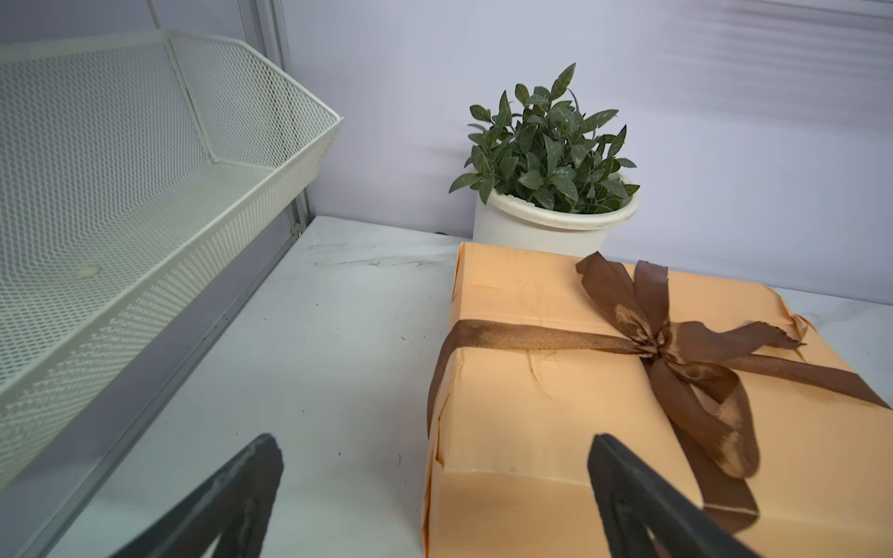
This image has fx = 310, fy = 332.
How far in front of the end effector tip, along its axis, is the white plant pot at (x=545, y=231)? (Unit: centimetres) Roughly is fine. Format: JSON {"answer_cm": 20}
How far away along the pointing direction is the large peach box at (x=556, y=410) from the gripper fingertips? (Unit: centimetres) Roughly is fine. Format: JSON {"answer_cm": 4}
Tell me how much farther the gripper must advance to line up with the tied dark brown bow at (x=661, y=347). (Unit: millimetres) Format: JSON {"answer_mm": 67}
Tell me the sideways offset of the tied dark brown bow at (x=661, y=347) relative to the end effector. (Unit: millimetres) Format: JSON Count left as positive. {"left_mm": -116}
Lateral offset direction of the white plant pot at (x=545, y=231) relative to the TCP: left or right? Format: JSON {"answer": "right"}
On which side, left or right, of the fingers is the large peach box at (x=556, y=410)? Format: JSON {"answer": "right"}
